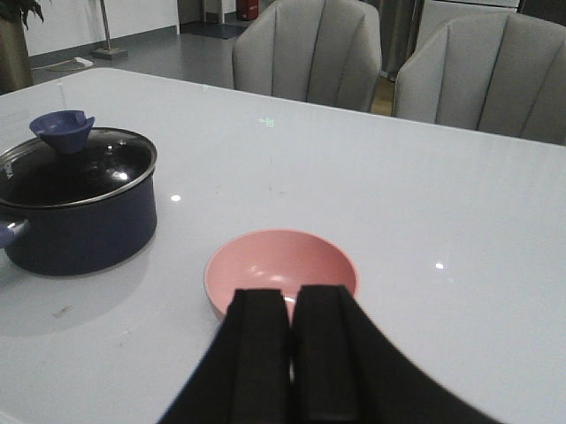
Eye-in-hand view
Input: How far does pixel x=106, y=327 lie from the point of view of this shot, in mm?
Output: 395 mm
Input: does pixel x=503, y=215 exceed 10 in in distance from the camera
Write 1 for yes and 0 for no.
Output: 1
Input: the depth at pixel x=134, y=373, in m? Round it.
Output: 0.35 m
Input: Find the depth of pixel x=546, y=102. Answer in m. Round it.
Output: 1.11 m
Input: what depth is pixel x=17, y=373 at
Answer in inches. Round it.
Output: 14 in
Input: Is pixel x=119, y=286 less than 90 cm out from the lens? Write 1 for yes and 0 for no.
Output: 1
